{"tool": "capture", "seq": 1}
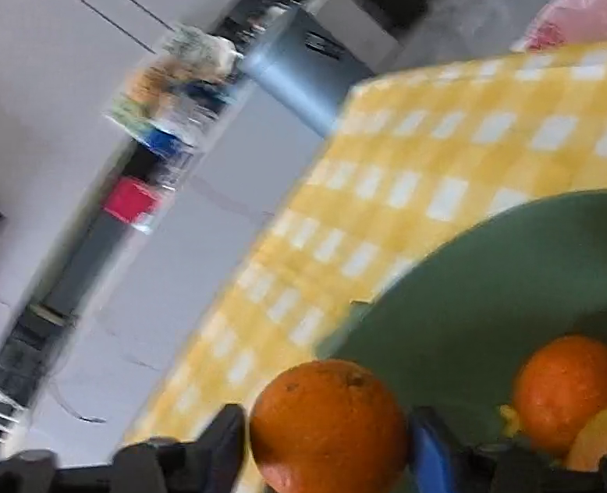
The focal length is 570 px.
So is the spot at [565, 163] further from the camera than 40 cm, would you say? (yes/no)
No
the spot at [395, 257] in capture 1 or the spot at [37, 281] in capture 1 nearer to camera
The spot at [395, 257] in capture 1
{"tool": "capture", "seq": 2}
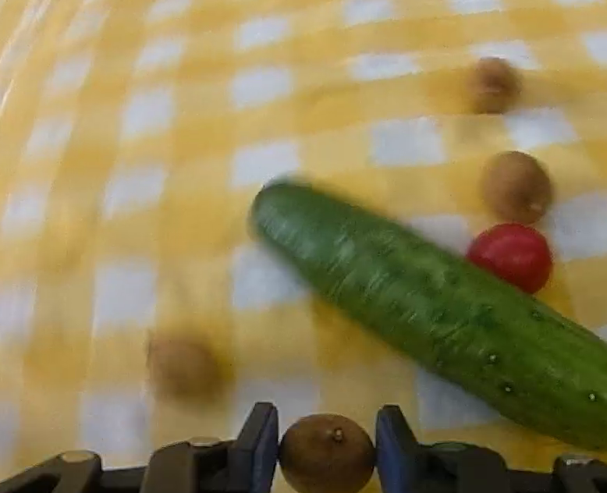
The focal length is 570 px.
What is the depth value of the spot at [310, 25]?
31.7 cm
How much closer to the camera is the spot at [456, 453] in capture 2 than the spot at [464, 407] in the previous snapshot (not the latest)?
13.8 cm
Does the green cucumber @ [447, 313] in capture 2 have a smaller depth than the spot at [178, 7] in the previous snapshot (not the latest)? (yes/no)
Yes
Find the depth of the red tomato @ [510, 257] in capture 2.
18.7 cm
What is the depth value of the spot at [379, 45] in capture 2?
29.5 cm
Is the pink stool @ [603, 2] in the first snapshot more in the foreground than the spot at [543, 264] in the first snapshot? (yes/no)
No
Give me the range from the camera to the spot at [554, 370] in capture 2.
15.1 cm
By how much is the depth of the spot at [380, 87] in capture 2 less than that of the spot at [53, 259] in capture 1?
159.6 cm
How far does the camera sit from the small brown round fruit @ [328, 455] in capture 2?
12.3 cm
